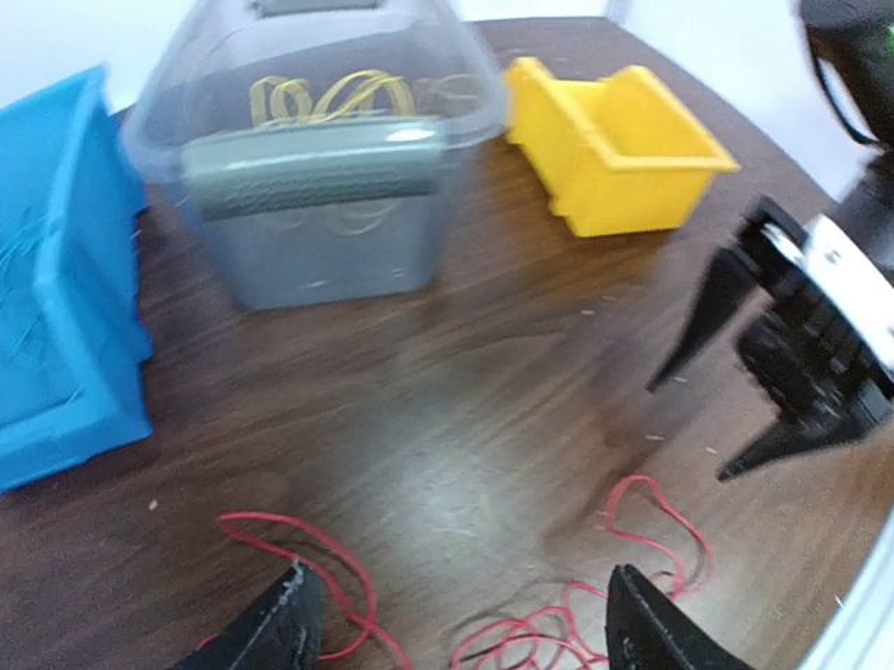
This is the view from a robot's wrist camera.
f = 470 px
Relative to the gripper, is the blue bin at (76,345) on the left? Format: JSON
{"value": true}

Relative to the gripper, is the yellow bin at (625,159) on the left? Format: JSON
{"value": false}

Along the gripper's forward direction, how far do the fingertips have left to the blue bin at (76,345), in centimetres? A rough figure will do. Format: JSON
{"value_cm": 7}

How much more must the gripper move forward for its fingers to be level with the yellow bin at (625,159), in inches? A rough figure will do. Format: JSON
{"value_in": 9}

